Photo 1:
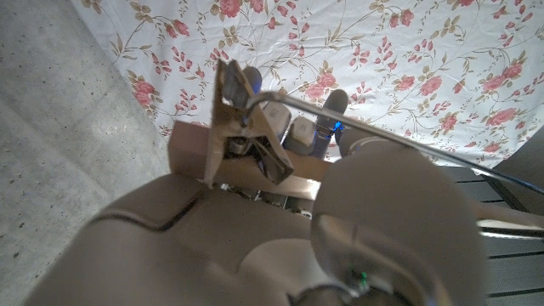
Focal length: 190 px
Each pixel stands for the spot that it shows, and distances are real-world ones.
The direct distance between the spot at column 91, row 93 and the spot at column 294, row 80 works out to 0.624 metres.
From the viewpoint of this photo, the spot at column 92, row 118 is 0.578 metres away.
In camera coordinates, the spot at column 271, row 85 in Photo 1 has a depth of 0.596 metres.
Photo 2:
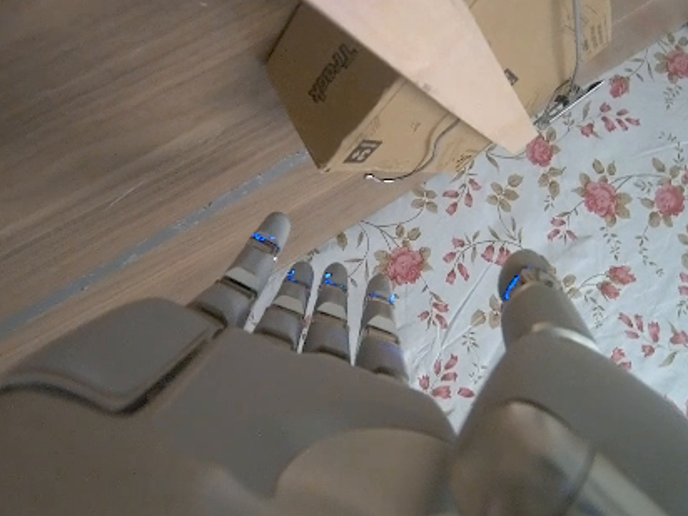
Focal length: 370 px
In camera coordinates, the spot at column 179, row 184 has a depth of 0.248 metres.
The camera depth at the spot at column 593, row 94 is 0.630 metres.
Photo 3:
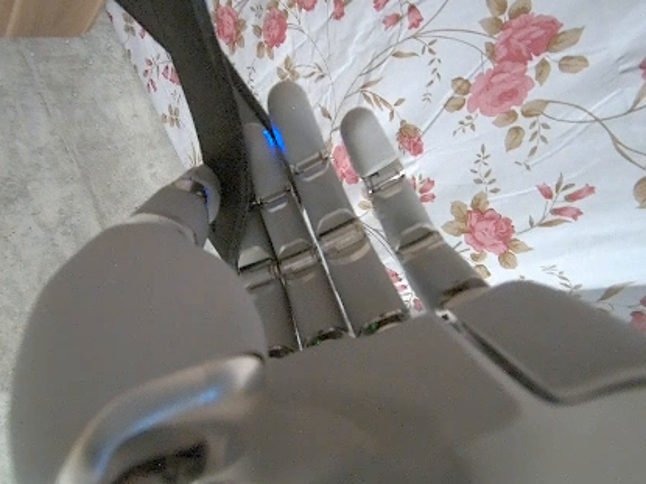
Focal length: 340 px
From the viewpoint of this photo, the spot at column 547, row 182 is 0.434 metres away.
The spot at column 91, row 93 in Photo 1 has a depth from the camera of 0.575 metres.
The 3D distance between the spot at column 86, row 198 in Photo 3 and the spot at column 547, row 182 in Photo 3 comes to 0.782 metres.
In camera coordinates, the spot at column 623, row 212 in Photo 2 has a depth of 0.585 metres.
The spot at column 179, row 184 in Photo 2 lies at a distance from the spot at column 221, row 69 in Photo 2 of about 0.087 metres.
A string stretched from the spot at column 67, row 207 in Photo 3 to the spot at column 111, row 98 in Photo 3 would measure 0.273 metres.
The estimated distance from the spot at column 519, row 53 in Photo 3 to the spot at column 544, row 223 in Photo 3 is 0.169 metres.
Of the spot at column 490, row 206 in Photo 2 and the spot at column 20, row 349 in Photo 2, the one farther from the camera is the spot at column 490, row 206 in Photo 2.
